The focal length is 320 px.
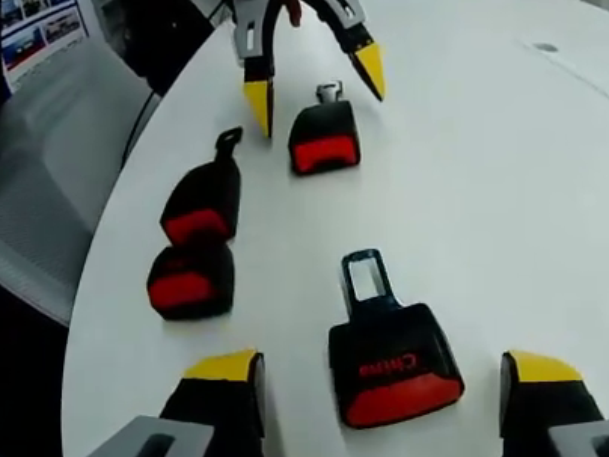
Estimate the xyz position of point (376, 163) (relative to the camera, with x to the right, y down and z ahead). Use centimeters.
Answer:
(5.2, -4.8, 22.8)

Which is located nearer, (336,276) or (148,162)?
(336,276)

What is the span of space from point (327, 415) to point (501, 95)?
0.308 meters

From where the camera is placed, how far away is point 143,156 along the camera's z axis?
1.219 ft

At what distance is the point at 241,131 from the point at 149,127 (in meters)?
0.223

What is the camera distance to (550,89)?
239 mm

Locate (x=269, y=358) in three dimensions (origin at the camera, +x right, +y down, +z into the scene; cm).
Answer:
(-2.0, 6.6, 15.5)

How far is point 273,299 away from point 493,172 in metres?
0.167

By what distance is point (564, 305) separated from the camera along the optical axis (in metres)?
0.117

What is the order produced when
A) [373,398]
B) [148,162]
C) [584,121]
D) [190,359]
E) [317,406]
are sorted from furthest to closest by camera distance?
[148,162] → [584,121] → [190,359] → [317,406] → [373,398]

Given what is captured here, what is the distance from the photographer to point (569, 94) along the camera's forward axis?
0.228 meters

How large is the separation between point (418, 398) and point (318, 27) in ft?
2.240

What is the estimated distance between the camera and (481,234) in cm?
16.2

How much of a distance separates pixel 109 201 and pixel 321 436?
336 millimetres

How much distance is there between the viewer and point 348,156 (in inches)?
8.84

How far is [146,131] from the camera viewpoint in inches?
17.01

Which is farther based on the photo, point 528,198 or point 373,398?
point 528,198

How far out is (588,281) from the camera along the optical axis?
0.388 ft

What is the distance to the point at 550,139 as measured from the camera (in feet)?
0.631

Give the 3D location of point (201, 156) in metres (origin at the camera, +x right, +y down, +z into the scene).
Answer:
(-0.110, -0.073, 0.316)

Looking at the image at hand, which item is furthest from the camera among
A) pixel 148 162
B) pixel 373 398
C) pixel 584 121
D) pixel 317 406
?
pixel 148 162

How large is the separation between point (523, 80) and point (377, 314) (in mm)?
313

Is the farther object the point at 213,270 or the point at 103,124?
the point at 103,124
